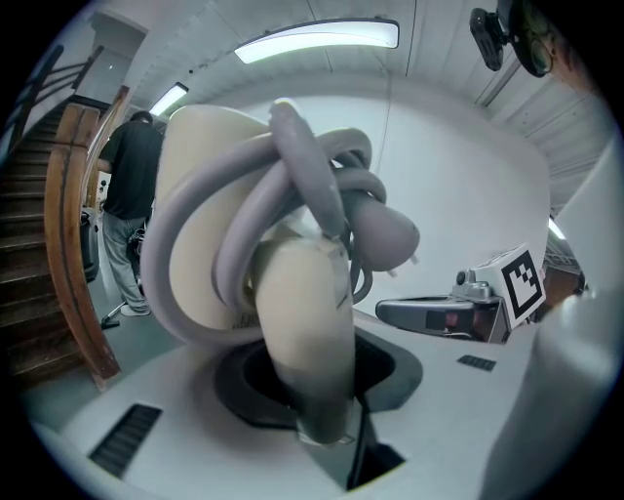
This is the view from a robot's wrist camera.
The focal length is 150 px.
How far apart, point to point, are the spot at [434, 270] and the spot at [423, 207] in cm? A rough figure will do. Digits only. 41
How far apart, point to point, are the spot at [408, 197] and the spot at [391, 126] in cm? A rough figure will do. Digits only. 56
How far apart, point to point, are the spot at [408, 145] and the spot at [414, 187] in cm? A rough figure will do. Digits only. 31
